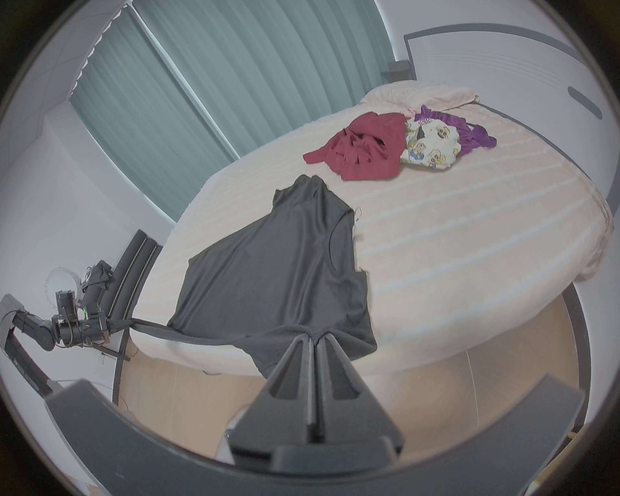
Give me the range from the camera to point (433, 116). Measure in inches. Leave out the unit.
14.5
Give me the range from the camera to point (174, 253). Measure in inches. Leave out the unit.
28.8
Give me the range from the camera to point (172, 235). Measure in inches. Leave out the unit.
36.7
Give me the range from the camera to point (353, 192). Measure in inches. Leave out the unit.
16.3
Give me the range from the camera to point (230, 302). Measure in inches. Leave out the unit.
14.3
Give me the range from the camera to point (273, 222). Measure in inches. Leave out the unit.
18.5
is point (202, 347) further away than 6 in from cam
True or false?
True
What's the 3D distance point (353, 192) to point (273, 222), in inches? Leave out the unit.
9.2
